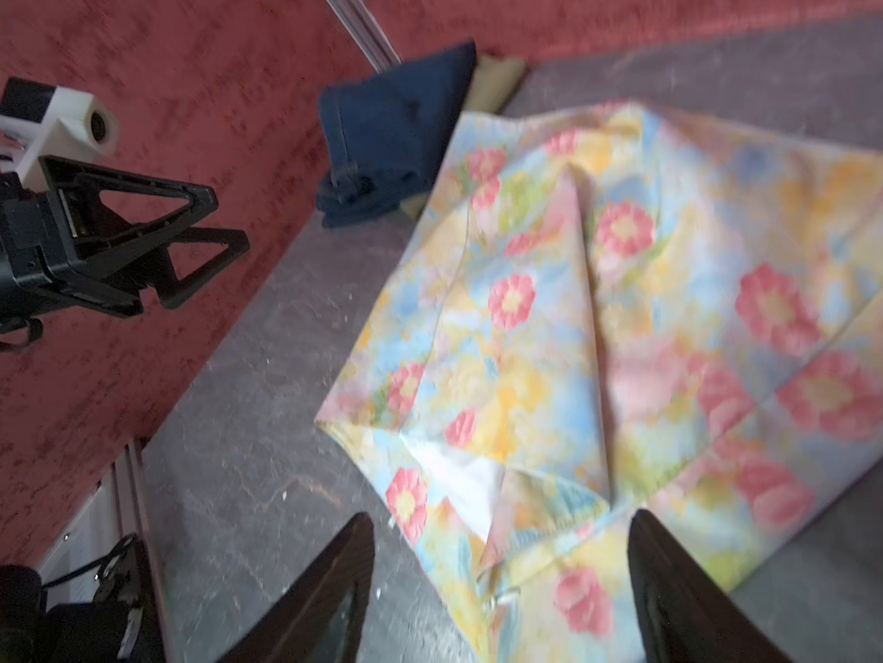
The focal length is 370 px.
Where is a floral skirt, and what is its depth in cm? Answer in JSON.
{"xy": [680, 309], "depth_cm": 24.9}
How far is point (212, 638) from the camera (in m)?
0.33
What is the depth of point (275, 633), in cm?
6.1
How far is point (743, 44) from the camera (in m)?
0.34
